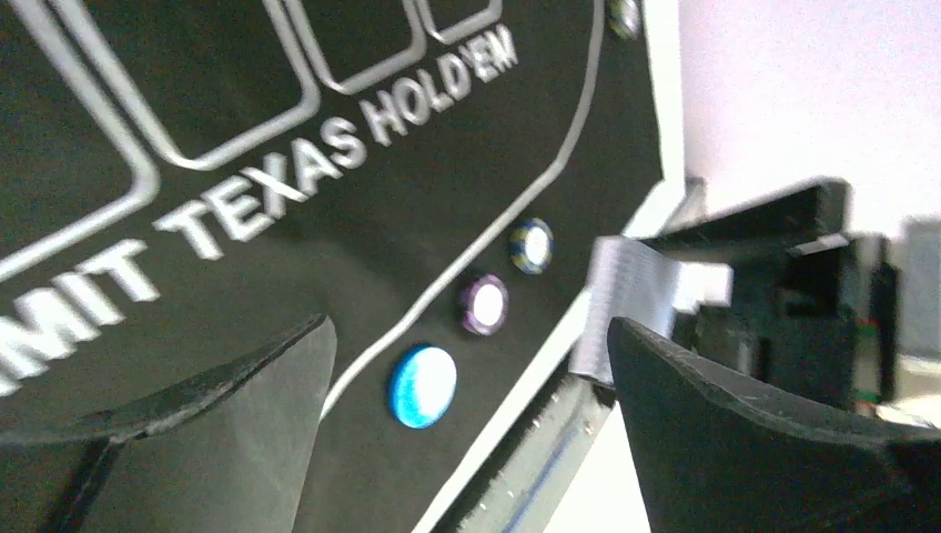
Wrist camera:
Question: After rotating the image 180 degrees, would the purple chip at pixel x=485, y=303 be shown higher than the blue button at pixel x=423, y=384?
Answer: No.

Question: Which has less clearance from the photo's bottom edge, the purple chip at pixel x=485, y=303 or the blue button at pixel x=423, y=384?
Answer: The blue button.

